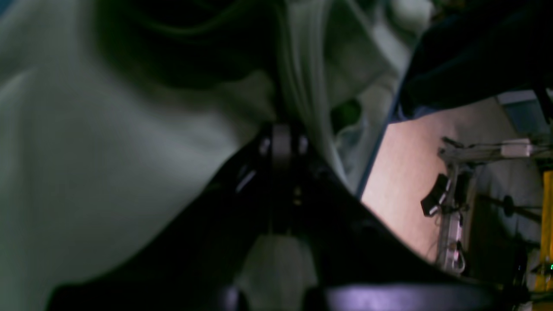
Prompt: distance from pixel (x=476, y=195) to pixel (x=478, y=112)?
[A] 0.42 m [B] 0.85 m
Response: [B]

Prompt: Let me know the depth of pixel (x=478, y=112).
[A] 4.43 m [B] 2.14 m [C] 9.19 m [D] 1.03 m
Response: [B]

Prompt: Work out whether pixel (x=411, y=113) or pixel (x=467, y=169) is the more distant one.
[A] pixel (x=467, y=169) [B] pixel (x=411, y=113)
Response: [A]

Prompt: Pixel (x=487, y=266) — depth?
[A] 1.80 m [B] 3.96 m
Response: [A]

